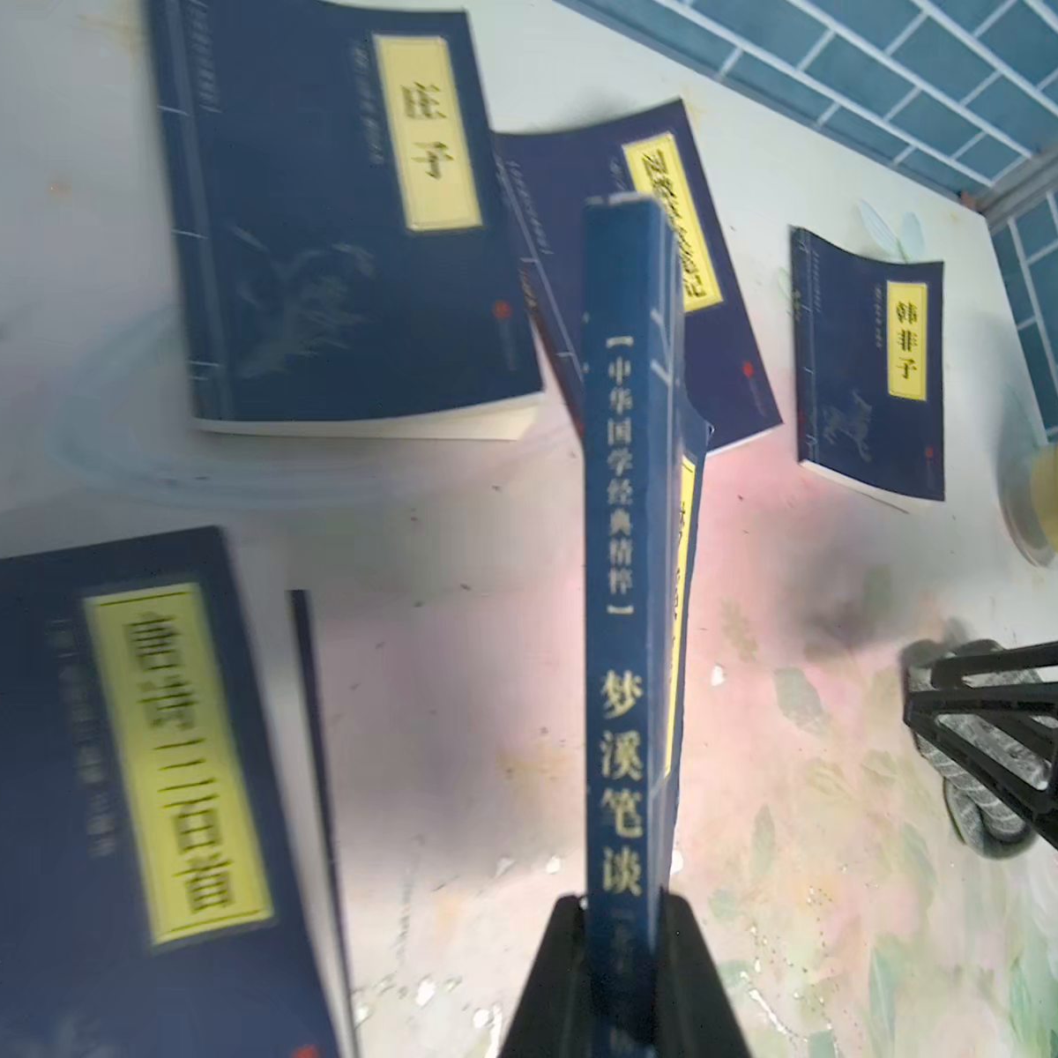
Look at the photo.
- Hey, how wide's the yellow label seen at (x=198, y=850)? Tell me briefly.
- About 30 mm across.
- Please identify which of the yellow label seen at (x=198, y=850) and the dark blue book seen at (x=633, y=152) is nearest the camera. Answer in a sentence.
- The yellow label is nearer.
- What's the span of the yellow label seen at (x=198, y=850) along its longest direction? Tell me briefly.
- Roughly 90 mm at its longest.
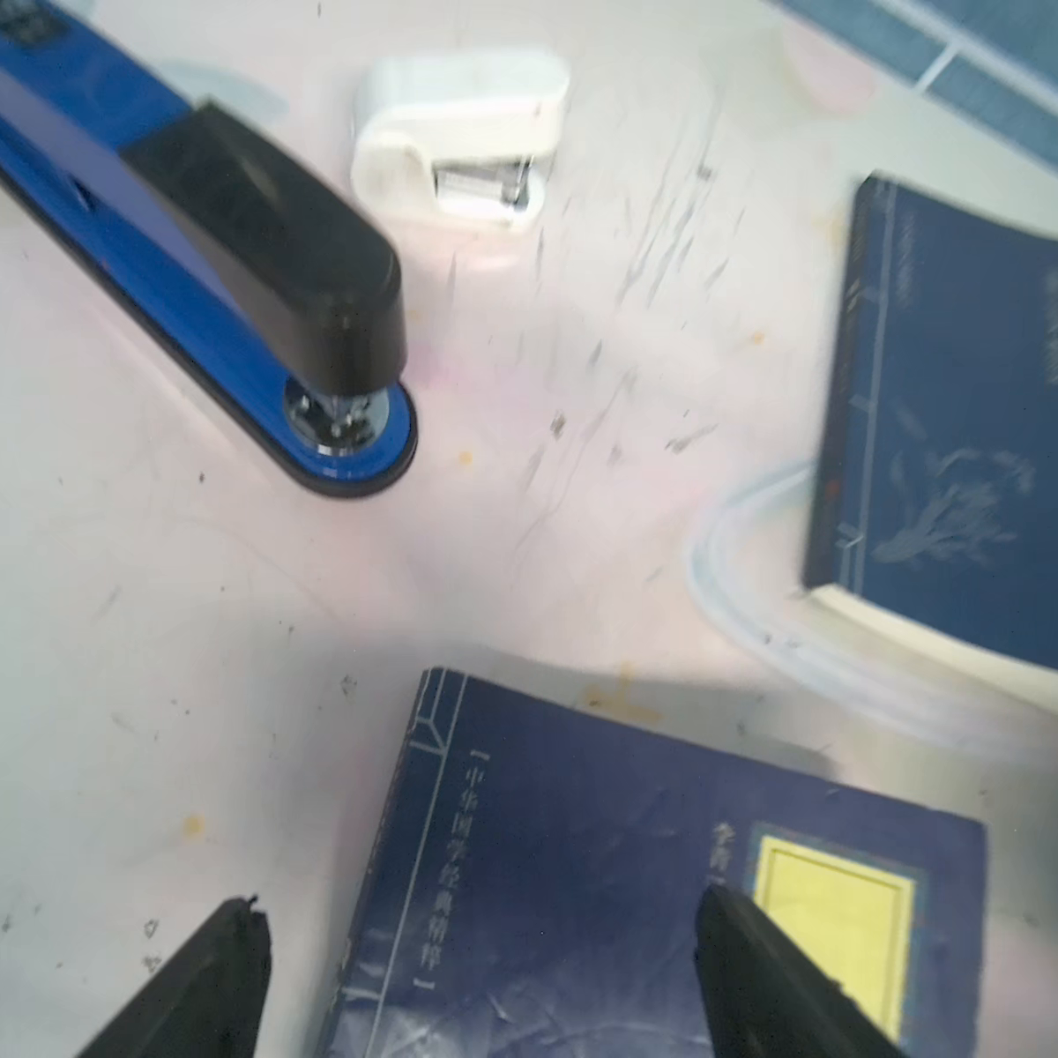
- Please identify which of the small white stapler and the dark blue book seen at (x=1032, y=531) is nearest the camera. Answer in a sentence.
- The small white stapler is nearer.
- What's the span of the small white stapler along its longest direction? Tell me briefly.
- Roughly 59 mm at its longest.
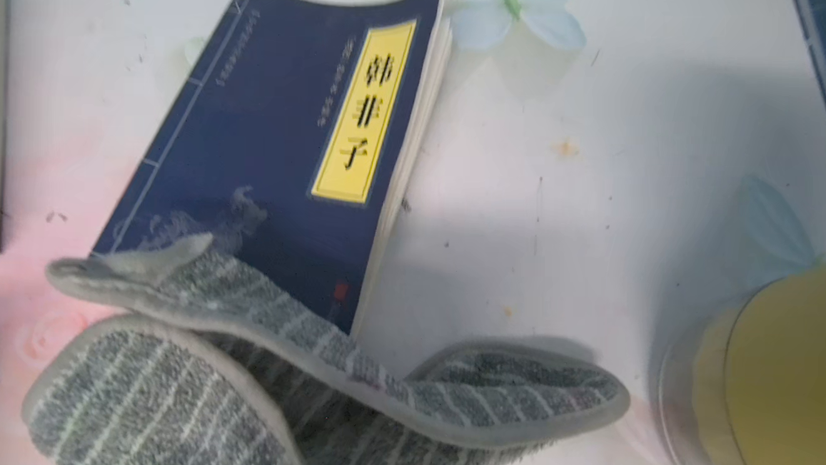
- Please identify which of the grey cloth and the dark blue book seen at (x=278, y=163) is nearest the camera. Answer in a sentence.
- The grey cloth is nearer.
